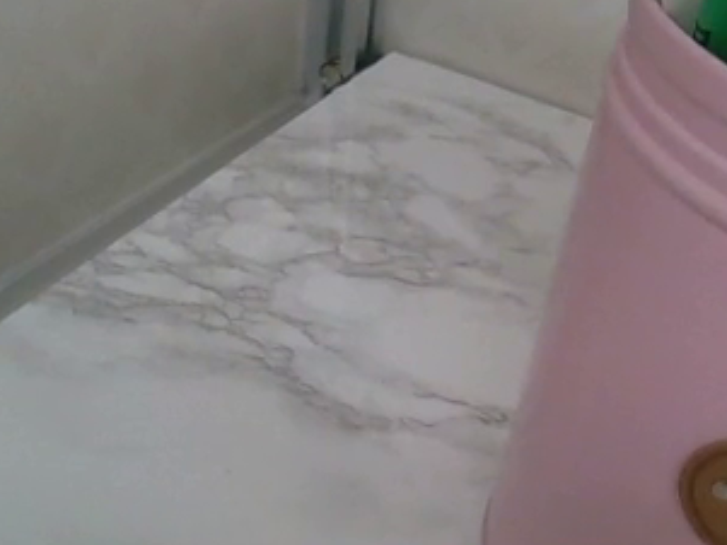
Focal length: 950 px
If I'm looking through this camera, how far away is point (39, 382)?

29.4 cm.

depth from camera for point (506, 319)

33.6 cm.

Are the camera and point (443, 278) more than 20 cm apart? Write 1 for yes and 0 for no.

1

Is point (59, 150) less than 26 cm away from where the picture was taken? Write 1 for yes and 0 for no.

0

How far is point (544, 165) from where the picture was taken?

42.9 cm.

